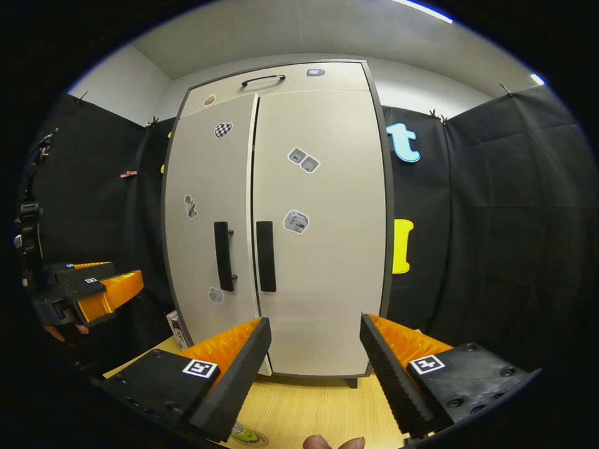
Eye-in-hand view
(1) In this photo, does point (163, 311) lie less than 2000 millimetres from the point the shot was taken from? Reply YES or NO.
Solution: YES.
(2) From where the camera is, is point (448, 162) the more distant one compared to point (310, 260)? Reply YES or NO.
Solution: YES.
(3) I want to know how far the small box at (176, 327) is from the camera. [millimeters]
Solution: Roughly 455 millimetres.
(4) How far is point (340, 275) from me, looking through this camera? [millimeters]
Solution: Roughly 368 millimetres from the viewpoint.
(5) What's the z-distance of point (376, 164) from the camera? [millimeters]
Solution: About 351 millimetres from the camera.
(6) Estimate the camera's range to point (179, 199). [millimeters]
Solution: About 414 millimetres from the camera.
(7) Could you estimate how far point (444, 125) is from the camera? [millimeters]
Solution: Estimated at 951 millimetres.
